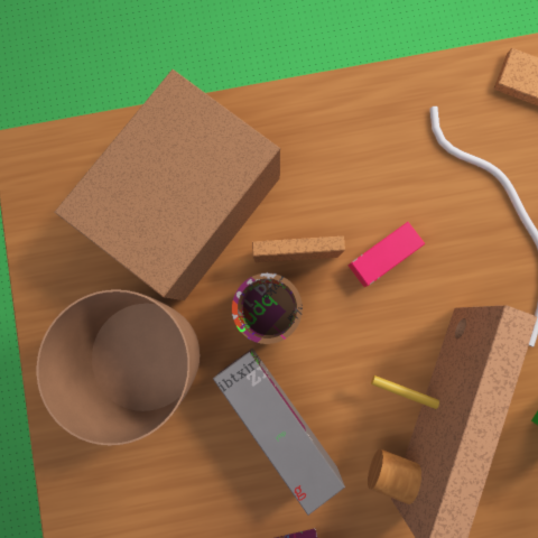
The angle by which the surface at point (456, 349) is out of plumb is 0 deg.
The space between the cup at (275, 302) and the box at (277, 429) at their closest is 0.4 inches.
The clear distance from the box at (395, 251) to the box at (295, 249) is 0.4 inches.
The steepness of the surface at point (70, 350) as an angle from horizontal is 85 deg.
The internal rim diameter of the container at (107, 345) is 3.9 inches.
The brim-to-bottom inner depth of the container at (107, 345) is 2.9 inches.
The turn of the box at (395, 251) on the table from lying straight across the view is 36 deg.
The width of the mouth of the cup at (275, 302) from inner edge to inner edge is 1.7 inches.
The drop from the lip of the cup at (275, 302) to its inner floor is 2.0 inches.
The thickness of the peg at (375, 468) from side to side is 1.2 inches.
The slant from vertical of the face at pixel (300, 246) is 89 deg.
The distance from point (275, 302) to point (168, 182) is 5.2 inches.
